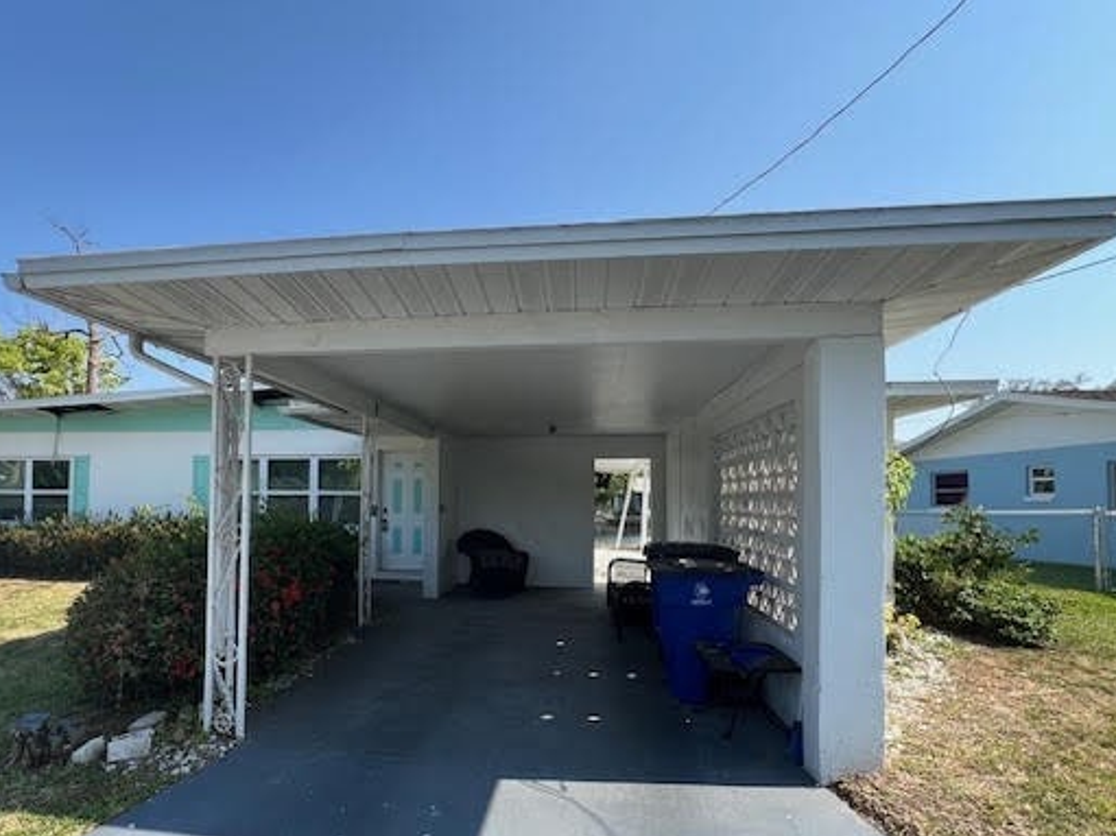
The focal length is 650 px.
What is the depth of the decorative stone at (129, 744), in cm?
393.6
